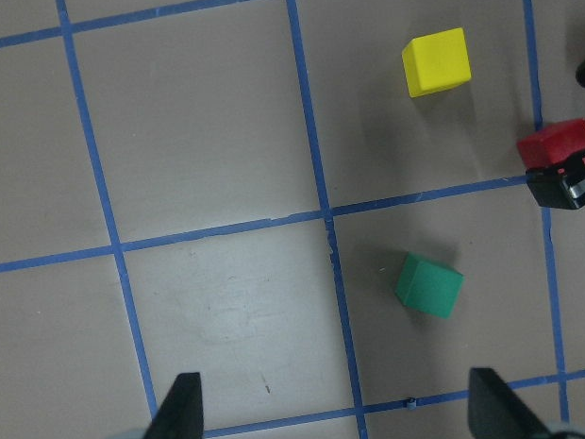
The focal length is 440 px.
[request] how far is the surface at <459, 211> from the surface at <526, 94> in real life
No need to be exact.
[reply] approximately 14 centimeters
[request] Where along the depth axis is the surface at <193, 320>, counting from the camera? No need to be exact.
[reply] approximately 50 centimeters
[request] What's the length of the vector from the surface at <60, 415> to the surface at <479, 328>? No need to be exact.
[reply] approximately 50 centimeters
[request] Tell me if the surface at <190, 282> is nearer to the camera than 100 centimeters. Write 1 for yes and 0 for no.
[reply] 1
